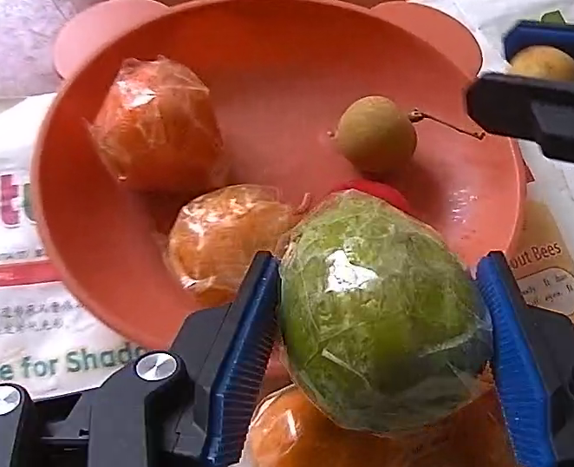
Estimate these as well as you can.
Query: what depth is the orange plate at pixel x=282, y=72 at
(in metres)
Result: 0.196m
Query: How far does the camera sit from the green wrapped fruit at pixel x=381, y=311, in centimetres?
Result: 9.3cm
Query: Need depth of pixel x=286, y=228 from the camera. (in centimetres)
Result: 14.3cm
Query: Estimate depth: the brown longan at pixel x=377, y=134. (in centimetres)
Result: 16.9cm
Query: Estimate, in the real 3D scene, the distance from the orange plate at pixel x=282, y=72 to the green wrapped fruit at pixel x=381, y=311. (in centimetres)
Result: 12.8cm
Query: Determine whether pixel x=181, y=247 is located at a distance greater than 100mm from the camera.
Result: Yes
